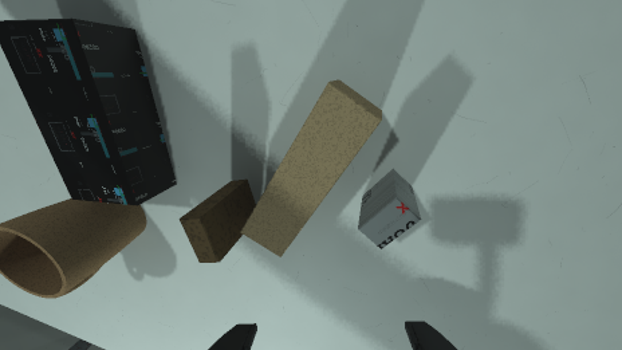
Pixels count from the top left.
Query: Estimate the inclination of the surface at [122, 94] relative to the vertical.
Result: Roughly 0°.
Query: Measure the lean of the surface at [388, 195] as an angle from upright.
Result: Roughly 1°.
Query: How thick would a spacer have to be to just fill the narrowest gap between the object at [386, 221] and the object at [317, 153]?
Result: Roughly 3.1 centimeters.
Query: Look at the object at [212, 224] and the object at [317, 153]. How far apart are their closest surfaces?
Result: Roughly 0.6 centimeters.
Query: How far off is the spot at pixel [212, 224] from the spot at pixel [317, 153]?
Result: Roughly 9.4 centimeters.
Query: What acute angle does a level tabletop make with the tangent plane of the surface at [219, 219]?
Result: Roughly 90°.
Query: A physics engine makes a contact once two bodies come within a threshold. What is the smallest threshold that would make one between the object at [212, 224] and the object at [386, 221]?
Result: Roughly 10.4 centimeters.
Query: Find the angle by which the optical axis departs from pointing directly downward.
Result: Roughly 26°.
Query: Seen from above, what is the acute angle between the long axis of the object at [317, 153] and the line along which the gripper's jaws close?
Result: Roughly 57°.
